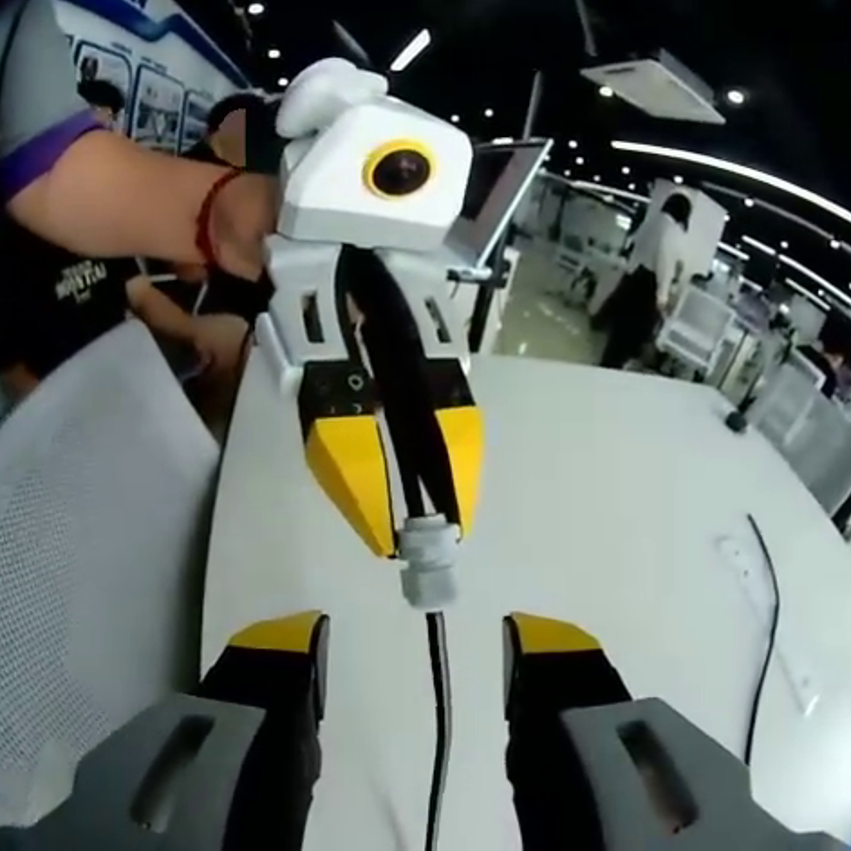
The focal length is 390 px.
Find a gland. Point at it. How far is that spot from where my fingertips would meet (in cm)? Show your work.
Where the fingertips would meet: at (411, 608), depth ≈ 12.5 cm
Gland: at (425, 566), depth ≈ 11.9 cm
Forward = object depth − fingertip depth = 11.9 − 12.5 = -0.6 cm
Right of the fingertips ≈ 0.4 cm
Down from the fingertips ≈ -1.9 cm
Distance = √(forward² + right² + down²) = √((-0.6)² + 0.4² + (-1.9)²) = 2.0 cm
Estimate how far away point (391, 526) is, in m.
0.121
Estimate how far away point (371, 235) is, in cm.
14.9
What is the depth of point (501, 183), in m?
0.527
